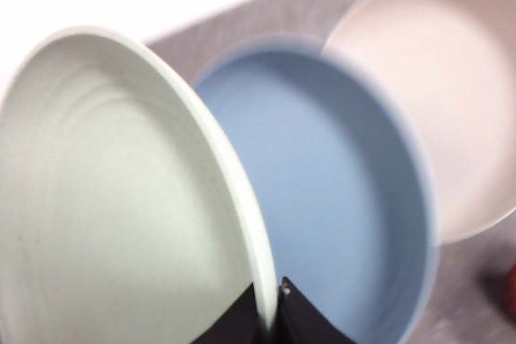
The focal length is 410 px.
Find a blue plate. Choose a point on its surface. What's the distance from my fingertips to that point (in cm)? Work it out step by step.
Where the fingertips would meet: at (271, 291), depth ≈ 13.3 cm
Blue plate: at (337, 199), depth ≈ 23.3 cm
Forward = object depth - fingertip depth = 23.3 - 13.3 = 10.0 cm
Right of the fingertips ≈ 3.8 cm
Down from the fingertips ≈ -3.3 cm
Total distance = √(forward² + right² + down²) = √(10.0² + 3.8² + (-3.3)²) = 11.2 cm
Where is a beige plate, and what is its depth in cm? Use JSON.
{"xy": [454, 109], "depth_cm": 32.4}
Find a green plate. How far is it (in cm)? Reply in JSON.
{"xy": [111, 209], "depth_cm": 18.2}
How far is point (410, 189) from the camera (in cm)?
19.2
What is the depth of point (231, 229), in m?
0.144
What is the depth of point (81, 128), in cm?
18.4
